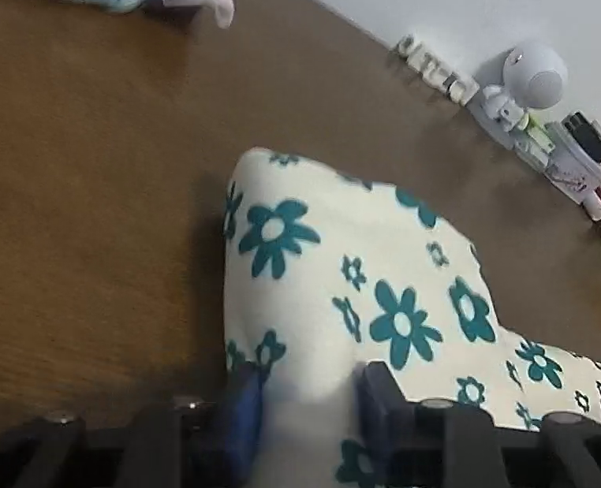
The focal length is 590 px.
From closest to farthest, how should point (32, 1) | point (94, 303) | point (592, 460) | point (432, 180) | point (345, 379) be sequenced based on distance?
point (592, 460) → point (345, 379) → point (94, 303) → point (32, 1) → point (432, 180)

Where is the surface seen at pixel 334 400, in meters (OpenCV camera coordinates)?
(0.009, 0.040, 0.146)

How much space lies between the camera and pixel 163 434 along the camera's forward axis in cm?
9.1

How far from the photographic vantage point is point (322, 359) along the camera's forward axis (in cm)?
15.2

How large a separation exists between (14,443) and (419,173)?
15.10 inches

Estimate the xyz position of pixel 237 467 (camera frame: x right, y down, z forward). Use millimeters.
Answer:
(-11, 40, 99)

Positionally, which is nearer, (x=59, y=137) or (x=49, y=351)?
(x=49, y=351)

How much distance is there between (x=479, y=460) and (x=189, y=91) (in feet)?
0.843

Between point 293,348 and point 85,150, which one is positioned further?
point 85,150

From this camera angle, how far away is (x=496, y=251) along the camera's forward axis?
0.427 meters

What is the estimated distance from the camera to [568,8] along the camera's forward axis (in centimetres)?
65.6

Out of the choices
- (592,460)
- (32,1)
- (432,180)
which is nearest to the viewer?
(592,460)

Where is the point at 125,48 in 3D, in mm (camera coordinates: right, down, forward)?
(-92, -101, 285)

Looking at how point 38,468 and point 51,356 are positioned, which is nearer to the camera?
point 38,468

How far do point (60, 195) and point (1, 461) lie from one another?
13.0 cm

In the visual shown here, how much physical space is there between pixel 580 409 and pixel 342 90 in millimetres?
291

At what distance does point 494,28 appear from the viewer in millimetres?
671

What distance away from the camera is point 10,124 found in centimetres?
19.8

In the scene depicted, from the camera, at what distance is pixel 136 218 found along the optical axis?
21.0 cm

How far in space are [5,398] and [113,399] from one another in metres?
0.032

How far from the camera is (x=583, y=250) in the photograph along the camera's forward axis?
62.9 cm

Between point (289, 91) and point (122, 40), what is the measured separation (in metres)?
0.126

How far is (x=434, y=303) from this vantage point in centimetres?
20.3
